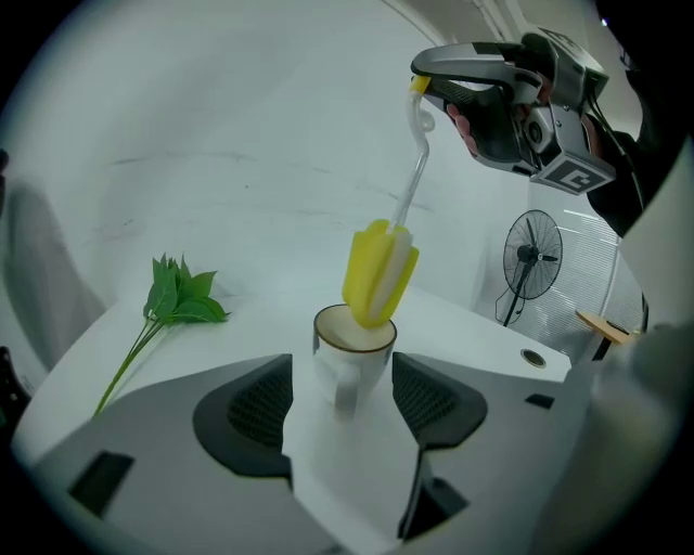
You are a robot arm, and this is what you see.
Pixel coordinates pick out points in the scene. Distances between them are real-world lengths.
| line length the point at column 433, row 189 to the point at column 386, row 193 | 0.295 m |
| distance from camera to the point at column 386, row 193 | 0.499 m |
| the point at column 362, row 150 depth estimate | 0.414 m |
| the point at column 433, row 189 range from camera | 0.618 m |
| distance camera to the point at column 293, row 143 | 0.323 m |
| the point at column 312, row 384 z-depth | 0.202 m |
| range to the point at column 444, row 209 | 0.701 m |
